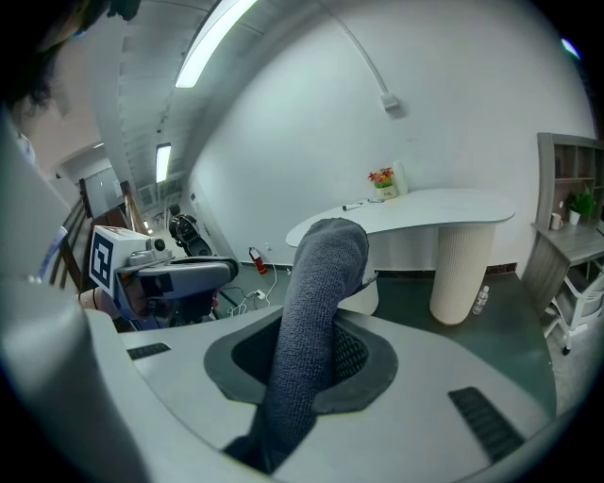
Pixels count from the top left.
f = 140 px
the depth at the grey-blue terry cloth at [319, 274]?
Around 0.088m
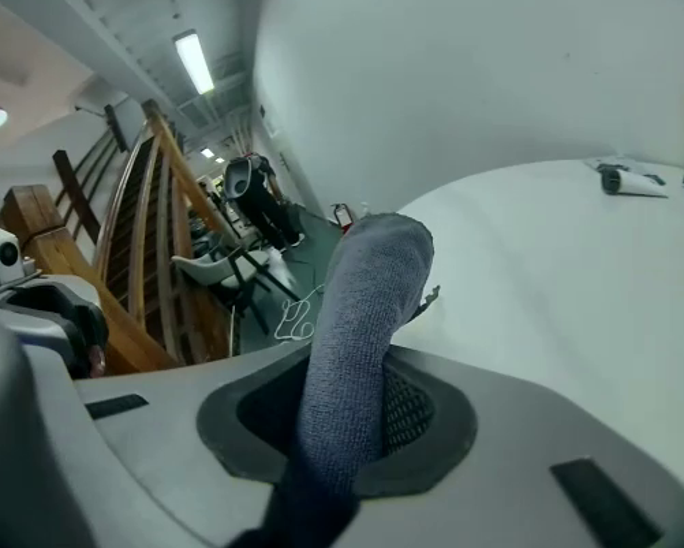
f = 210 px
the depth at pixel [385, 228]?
Around 0.109m
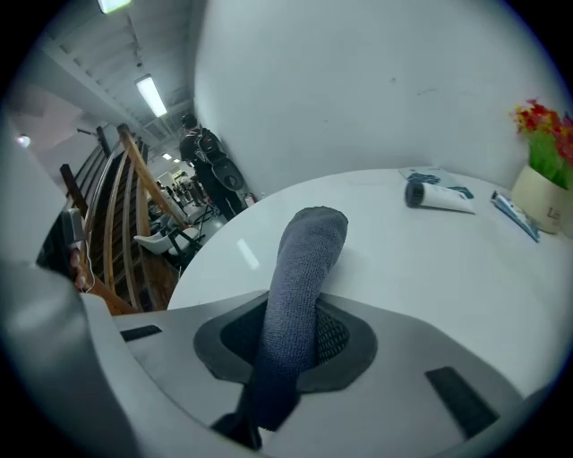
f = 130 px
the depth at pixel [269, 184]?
Around 1.130m
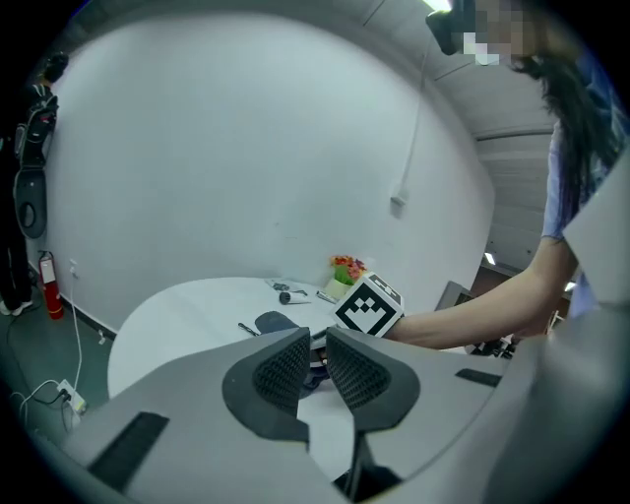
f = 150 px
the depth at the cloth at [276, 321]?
Around 0.250m
